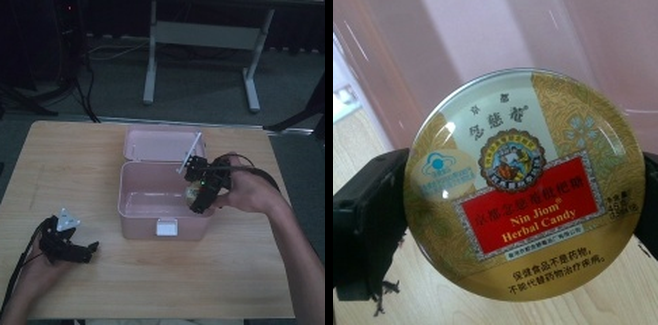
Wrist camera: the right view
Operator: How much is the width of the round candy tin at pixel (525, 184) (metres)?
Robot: 0.065 m or so.
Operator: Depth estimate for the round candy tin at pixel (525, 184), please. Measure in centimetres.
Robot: Approximately 8.0 cm.
